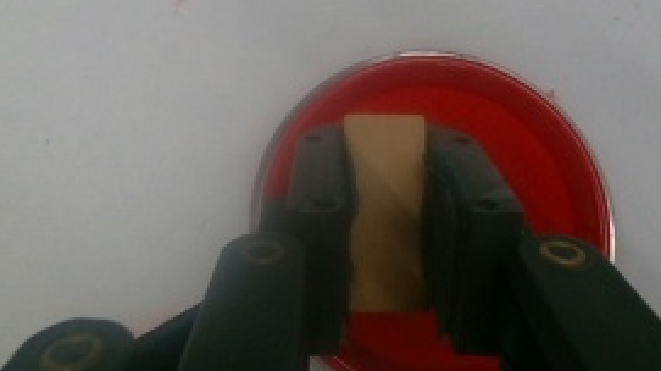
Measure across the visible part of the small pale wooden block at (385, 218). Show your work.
True size ≈ 3.5 cm
Edge pixels: (385, 115), (385, 311)
Size in pixels = 311 - 115 = 196 px
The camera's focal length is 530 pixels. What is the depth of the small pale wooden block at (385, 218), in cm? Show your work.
Depth = focal length × true size / size in pixels = 530 × 3.5 / 196 = 9.5 cm
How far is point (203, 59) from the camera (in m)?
0.140
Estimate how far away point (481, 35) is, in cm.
14.1
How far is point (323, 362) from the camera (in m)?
0.120
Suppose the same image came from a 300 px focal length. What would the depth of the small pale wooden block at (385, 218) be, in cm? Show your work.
Depth = focal length × true size / size in pixels = 300 × 3.5 / 196 = 5.4 cm
